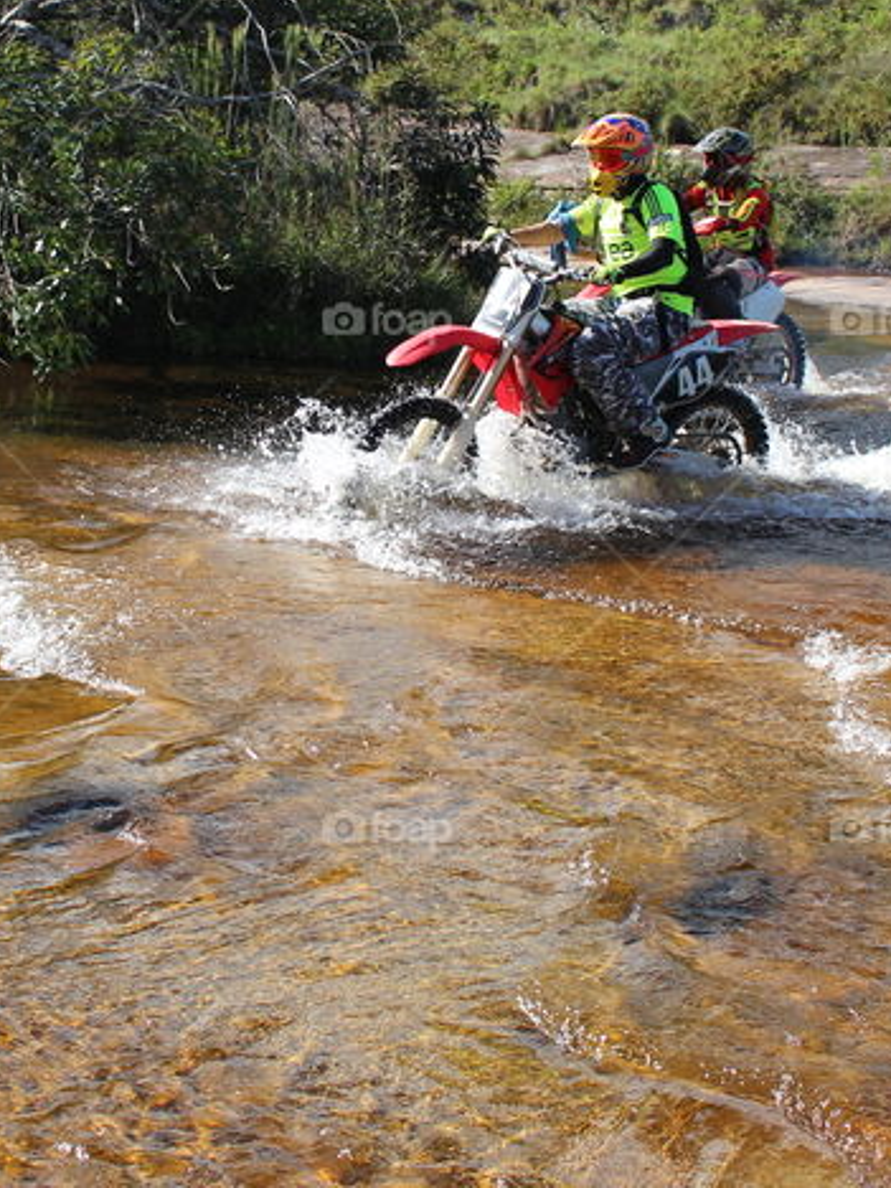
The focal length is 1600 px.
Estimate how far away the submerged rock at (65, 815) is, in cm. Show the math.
Endpoints: (15, 819), (132, 811)
True size ~ 28.7 cm
Size in the image = sqrt((132 - 15)**2 + (819 - 811)**2) = 117 px
Distance from the camera = focal length * true size / size in the image = 1600 * 28.7 / 117 = 392.5 cm
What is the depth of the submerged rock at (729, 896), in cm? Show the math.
Endpoints: (672, 915), (773, 886)
True size ~ 23.6 cm
Size in the image = sqrt((773 - 672)**2 + (915 - 886)**2) = 105 px
Distance from the camera = focal length * true size / size in the image = 1600 * 23.6 / 105 = 359.6 cm
